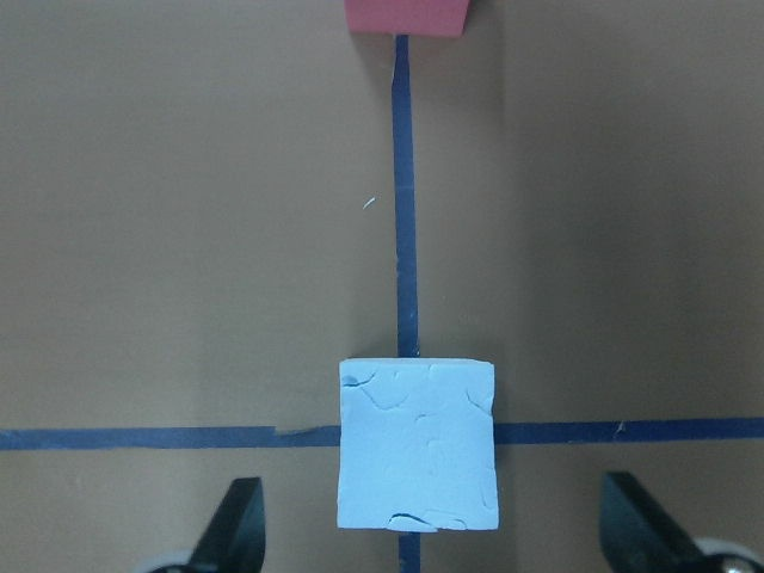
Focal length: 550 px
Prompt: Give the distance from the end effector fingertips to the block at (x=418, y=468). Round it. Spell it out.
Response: five centimetres

